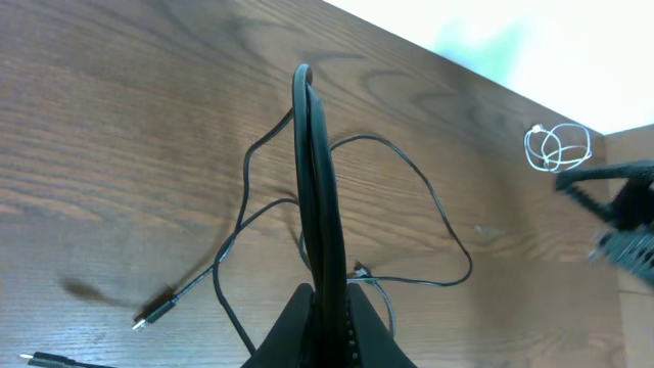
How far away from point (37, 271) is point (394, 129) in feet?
1.521

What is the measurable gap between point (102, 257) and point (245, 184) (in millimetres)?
159

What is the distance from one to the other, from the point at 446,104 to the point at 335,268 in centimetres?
57.8

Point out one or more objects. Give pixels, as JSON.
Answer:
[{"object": "short white cable", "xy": [557, 146]}]

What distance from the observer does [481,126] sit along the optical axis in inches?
25.12

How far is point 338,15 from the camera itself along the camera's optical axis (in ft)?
1.646

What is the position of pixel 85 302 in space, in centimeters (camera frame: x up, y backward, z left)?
(-11.0, -30.7, 22.8)

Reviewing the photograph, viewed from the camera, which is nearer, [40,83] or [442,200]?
[40,83]

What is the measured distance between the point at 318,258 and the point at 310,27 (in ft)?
1.511

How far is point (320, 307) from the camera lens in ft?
0.269

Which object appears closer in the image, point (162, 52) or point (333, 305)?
point (333, 305)

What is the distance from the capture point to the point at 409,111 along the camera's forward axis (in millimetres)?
548

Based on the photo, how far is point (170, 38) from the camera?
377mm

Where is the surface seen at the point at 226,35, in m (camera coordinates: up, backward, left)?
(0.185, -0.410, 0.128)

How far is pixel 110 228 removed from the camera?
1.064 feet

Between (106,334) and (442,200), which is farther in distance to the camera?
(442,200)

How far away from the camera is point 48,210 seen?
303 millimetres

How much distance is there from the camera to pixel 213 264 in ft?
1.202
